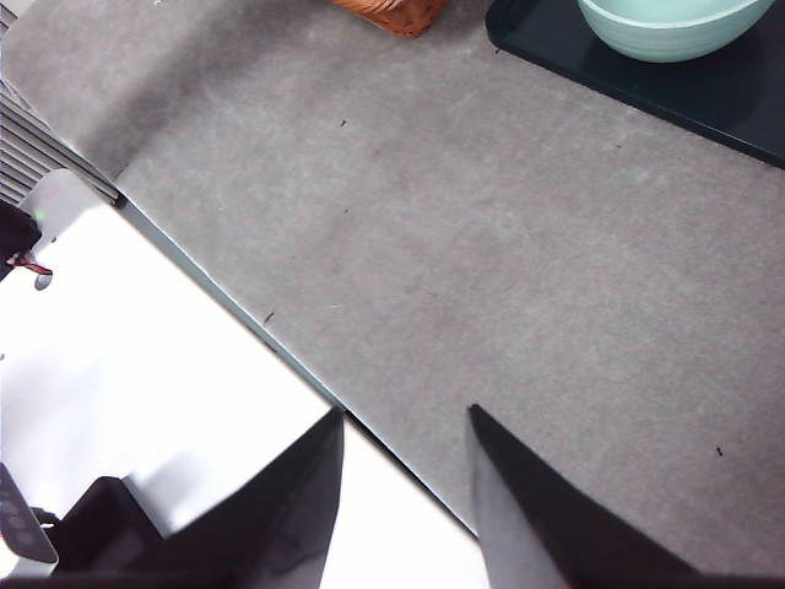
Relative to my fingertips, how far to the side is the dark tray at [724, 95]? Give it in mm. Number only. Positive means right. +186
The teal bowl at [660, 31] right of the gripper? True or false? True
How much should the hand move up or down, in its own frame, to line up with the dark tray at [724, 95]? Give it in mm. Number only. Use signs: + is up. +63
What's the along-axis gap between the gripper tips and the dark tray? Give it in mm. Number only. 237
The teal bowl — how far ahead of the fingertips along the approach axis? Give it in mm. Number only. 210
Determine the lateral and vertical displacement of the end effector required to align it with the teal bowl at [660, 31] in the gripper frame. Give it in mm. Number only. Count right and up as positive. +132, +94
